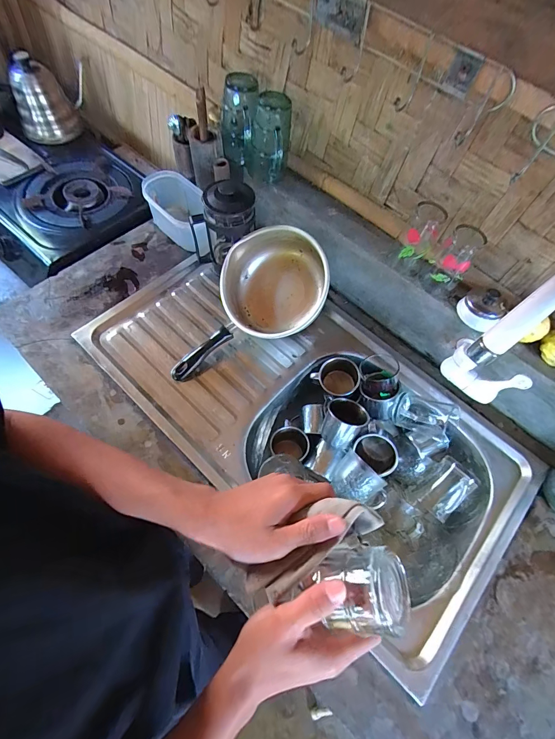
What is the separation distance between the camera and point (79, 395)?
583mm

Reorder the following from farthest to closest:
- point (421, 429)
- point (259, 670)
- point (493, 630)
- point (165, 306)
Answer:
point (165, 306) → point (421, 429) → point (493, 630) → point (259, 670)

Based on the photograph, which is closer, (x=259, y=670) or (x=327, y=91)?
(x=259, y=670)

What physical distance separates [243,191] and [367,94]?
235mm

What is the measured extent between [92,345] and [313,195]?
49.9 centimetres

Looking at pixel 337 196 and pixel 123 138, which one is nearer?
pixel 337 196

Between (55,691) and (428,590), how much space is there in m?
0.480

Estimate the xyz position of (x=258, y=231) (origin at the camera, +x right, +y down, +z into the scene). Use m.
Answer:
(-0.034, -0.243, 0.607)

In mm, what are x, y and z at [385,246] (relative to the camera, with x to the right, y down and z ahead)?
(192, -220, 613)

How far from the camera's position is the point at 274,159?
61.9 centimetres

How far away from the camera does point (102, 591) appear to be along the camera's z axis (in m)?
0.260

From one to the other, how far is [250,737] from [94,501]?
125.8 centimetres

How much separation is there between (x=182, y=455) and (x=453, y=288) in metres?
0.517

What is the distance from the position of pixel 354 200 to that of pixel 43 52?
1.335 meters

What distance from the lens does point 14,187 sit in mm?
822

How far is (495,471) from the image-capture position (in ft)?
1.885

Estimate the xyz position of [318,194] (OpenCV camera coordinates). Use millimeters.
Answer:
(79, -339, 664)

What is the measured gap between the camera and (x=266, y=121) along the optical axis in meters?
0.574

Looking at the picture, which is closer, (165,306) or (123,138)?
(165,306)

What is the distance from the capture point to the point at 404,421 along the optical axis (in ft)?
2.065

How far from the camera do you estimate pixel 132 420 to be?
570mm

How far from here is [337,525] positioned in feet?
1.003

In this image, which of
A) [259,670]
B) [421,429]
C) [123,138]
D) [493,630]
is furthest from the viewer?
[123,138]
